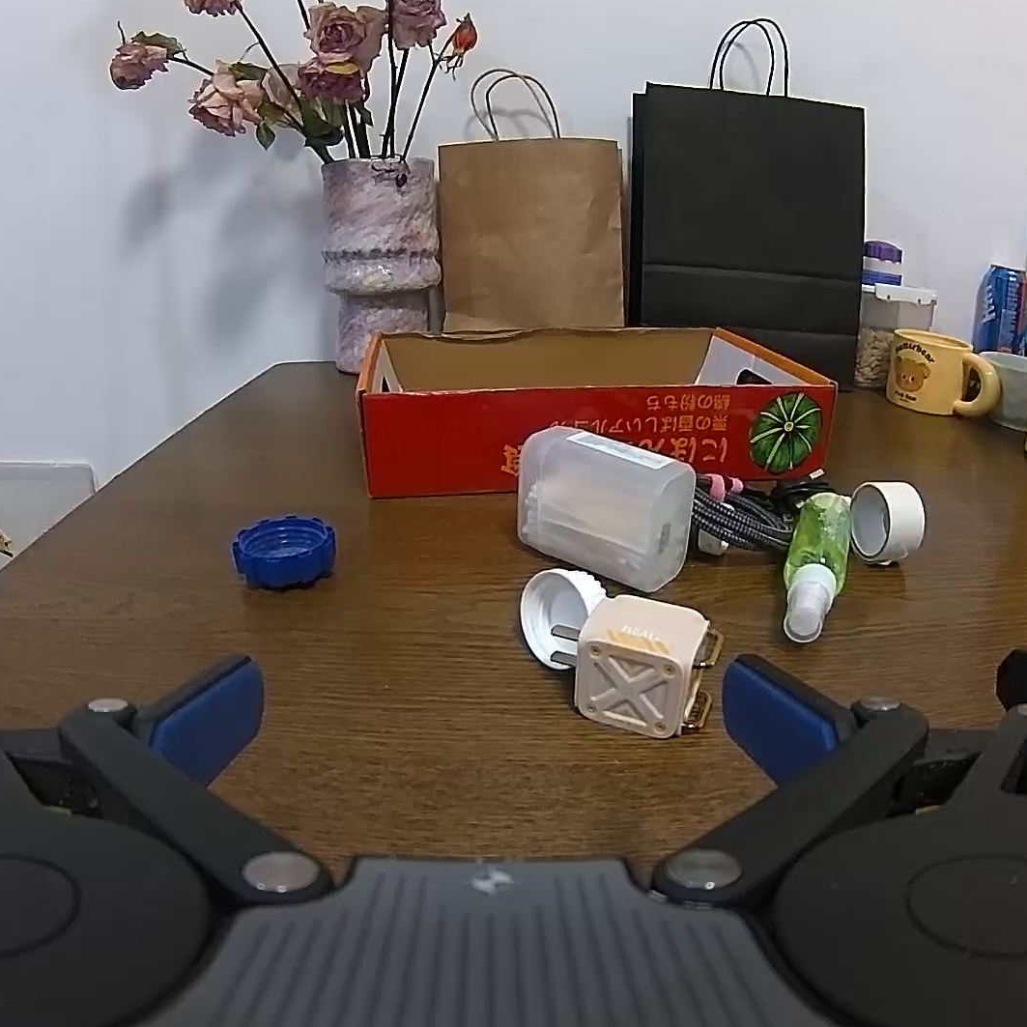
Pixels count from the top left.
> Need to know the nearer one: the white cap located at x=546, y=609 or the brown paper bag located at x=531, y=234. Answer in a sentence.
Of the brown paper bag located at x=531, y=234 and the white cap located at x=546, y=609, the one nearer the lens is the white cap.
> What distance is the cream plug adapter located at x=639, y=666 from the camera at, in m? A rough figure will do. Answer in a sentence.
The camera is separated from the cream plug adapter located at x=639, y=666 by 0.25 m.
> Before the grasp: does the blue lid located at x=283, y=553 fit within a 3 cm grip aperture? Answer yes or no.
no
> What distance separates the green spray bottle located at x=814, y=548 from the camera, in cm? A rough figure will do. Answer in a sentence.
Looking through the camera, the green spray bottle located at x=814, y=548 is about 34 cm away.
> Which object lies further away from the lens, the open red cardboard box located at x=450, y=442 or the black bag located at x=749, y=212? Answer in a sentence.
Between the open red cardboard box located at x=450, y=442 and the black bag located at x=749, y=212, the more distant from the lens is the black bag.
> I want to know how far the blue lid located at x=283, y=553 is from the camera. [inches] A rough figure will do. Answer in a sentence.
The blue lid located at x=283, y=553 appears at a camera distance of 14 in.
